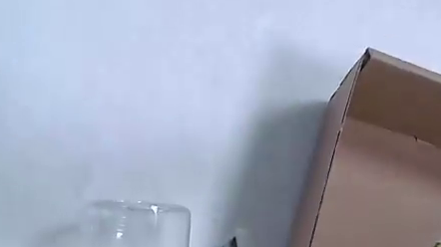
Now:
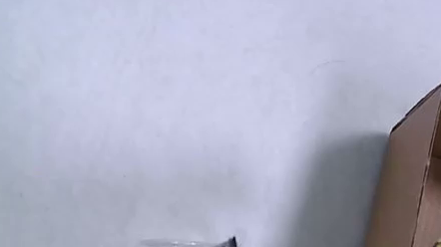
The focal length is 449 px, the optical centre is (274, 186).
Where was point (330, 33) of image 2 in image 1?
[272, 7]
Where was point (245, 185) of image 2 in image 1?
[190, 152]
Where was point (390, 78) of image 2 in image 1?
[329, 49]
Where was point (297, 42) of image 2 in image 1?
[240, 16]
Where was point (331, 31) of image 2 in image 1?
[273, 5]
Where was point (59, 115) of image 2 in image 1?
[8, 88]
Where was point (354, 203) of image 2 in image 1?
[293, 167]
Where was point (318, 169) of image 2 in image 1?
[259, 136]
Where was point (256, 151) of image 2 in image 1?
[201, 120]
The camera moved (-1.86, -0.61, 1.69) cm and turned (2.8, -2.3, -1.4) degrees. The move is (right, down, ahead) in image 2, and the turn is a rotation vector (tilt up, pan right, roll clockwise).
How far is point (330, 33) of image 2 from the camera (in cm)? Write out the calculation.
Match in image 1: (272, 7)
Lens distortion: small
Without the rotation = (272, 7) rotated by (-2.8, 2.3, 1.4) degrees = (294, 32)
Disparity in x = 294 - 330 = -36 px
Pixels from centre = 294 - 274 = 20 px
Depth = (focal length * move right - pixels from centre * move ahead) / disparity = (449 * (-1.86) - 20 * 1.69) / (-36) = (-835.14 - 33.8) / (-36) = -868.94 / (-36) = 24.1 cm
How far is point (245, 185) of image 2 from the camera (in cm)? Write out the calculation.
Match in image 1: (190, 152)
Lens distortion: small
Without the rotation = (190, 152) rotated by (-2.8, 2.3, 1.4) degrees = (209, 172)
Disparity in x = 209 - 245 = -36 px
Pixels from centre = 209 - 274 = -65 px
Depth = (focal length * move right - pixels from centre * move ahead) / disparity = (449 * (-1.86) - (-65) * 1.69) / (-36) = (-835.14 - (-109.85)) / (-36) = -725.29 / (-36) = 20.1 cm
